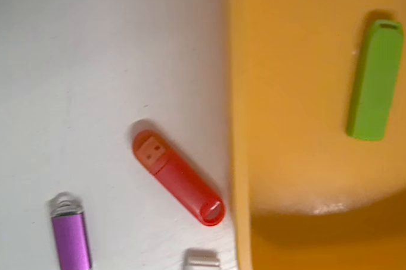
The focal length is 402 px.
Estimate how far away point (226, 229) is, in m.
0.230
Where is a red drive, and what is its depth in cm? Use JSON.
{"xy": [177, 176], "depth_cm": 21.2}
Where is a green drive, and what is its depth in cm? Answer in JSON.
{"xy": [376, 79], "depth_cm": 20.8}
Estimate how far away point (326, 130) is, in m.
0.222
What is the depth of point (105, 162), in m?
0.215
